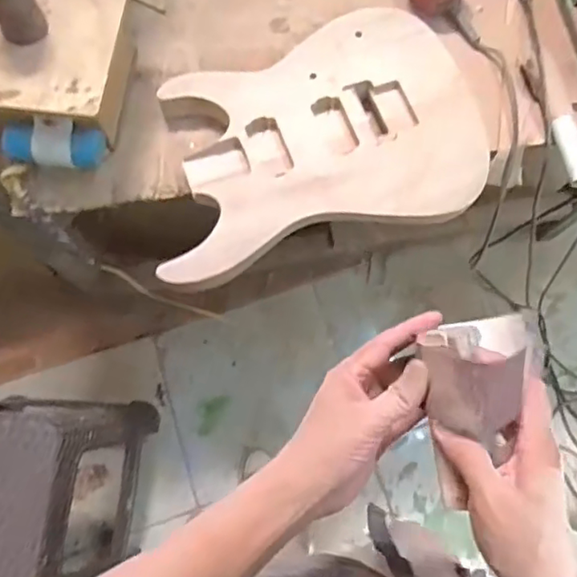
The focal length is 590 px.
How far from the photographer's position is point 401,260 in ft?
4.542

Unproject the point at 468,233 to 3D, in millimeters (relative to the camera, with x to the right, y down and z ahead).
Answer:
(407, -124, 1313)

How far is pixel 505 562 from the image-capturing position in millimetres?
384

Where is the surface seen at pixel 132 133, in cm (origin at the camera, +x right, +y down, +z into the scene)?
(-20.3, -20.2, 76.1)

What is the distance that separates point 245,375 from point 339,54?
82.0 centimetres

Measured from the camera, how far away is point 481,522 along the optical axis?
389mm

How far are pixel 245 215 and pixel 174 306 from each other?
28.24 inches

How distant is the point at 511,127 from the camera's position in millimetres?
757

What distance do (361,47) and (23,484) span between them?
0.786 m

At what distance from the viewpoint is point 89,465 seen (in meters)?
1.308

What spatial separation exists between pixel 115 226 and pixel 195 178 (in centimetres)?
37.7

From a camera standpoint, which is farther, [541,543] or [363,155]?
[363,155]

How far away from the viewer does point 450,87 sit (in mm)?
725

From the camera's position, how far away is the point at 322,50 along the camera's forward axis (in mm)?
741

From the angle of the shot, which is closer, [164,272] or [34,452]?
[164,272]

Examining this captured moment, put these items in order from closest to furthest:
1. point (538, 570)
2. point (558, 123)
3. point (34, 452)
point (538, 570) < point (558, 123) < point (34, 452)

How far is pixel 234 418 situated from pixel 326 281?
373 mm

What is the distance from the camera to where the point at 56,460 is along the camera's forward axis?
3.019ft

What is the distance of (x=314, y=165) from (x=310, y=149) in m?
0.023

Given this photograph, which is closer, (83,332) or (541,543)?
(541,543)

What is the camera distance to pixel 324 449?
41.9cm

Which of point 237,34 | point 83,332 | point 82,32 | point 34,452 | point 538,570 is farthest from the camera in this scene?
point 83,332

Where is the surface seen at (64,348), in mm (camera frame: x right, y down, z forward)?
(-507, 134, 1380)
